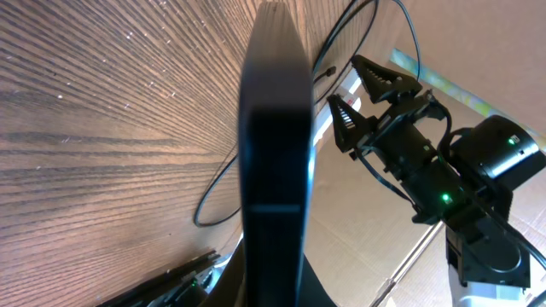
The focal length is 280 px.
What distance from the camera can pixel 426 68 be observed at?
882 millimetres

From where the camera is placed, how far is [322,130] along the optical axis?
59.1 cm

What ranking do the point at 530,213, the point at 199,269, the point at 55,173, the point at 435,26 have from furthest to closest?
the point at 530,213 > the point at 435,26 > the point at 199,269 > the point at 55,173

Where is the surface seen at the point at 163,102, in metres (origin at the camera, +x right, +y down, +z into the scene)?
(-0.073, -0.034, 0.183)

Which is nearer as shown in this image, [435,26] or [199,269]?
[199,269]

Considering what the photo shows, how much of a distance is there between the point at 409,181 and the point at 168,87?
271 millimetres

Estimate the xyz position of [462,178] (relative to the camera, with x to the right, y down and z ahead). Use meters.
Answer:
(0.206, 0.027, 0.300)

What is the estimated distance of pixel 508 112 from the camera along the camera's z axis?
0.806m

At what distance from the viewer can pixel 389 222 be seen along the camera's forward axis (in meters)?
0.901

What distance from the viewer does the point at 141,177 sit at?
21.5 cm

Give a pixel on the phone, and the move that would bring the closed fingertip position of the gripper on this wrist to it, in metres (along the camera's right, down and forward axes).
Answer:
(273, 153), offset (0.001, -0.034, -0.050)

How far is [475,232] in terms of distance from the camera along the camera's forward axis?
275 mm

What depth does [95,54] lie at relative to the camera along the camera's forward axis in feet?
0.414

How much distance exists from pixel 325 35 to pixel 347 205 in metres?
0.702

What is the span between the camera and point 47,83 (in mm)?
118

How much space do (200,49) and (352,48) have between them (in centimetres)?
36.7

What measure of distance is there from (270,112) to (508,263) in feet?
1.110

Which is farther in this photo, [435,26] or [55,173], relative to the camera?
[435,26]
